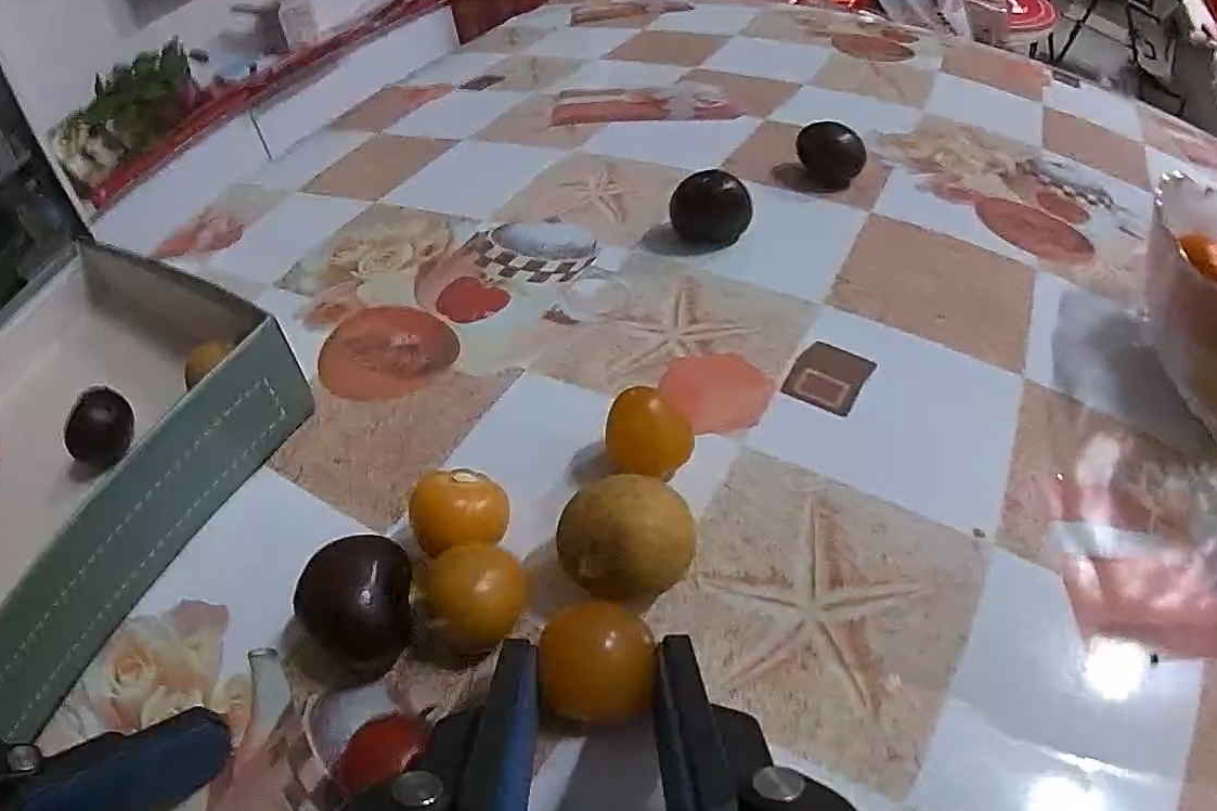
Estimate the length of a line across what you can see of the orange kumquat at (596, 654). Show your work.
True span ≈ 2.3 cm
Edge pixels: (596, 600), (596, 725)
Span in the image = 725 - 600 = 125 px
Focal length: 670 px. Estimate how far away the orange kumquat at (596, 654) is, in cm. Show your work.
Distance = focal length * true span / span in the image = 670 * 2.3 / 125 = 12.3 cm
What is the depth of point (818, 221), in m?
0.214
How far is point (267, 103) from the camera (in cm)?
147.6
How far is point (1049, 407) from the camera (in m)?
0.154
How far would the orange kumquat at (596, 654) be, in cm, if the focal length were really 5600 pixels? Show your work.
Distance = focal length * true span / span in the image = 5600 * 2.3 / 125 = 103.0 cm
